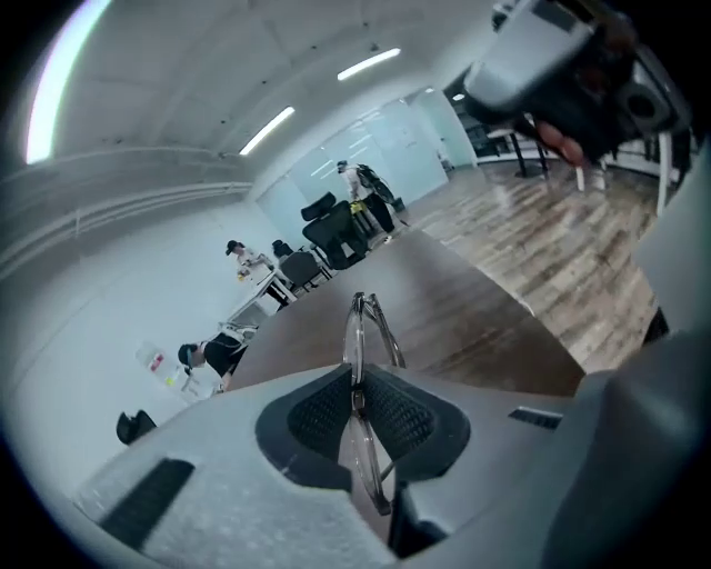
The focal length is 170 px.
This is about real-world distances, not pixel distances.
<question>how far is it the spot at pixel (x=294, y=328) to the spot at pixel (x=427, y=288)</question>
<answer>0.39 m</answer>
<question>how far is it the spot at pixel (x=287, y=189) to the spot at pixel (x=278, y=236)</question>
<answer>1.24 m</answer>
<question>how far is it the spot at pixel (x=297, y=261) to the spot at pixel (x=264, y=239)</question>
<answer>2.49 m</answer>
